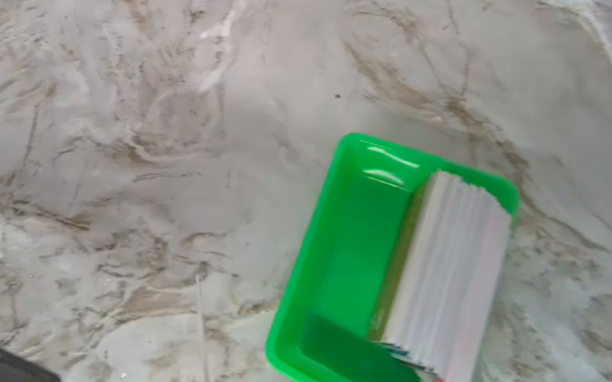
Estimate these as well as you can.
In terms of distance to the camera, between point (405, 311) and point (504, 170) the larger belongs to point (504, 170).
In terms of distance to the camera, between point (92, 100) and point (501, 355) the larger belongs to point (92, 100).
In terms of distance to the camera, between point (208, 159) and point (450, 228) the larger belongs to point (208, 159).
